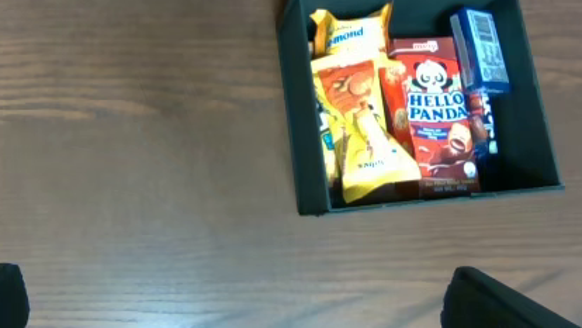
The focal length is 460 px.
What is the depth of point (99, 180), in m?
0.408
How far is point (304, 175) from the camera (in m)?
0.399
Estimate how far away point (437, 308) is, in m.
0.411
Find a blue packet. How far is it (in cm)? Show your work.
Location: (485, 78)
Edge pixels: (471, 8), (487, 91)
Size in pixels = sqrt((487 - 471)**2 + (91 - 8)**2) = 85 px
Physical size ~ 7.7 cm
Distance = focal length * physical size / size in pixels = 460 * 7.7 / 85 = 41.7 cm
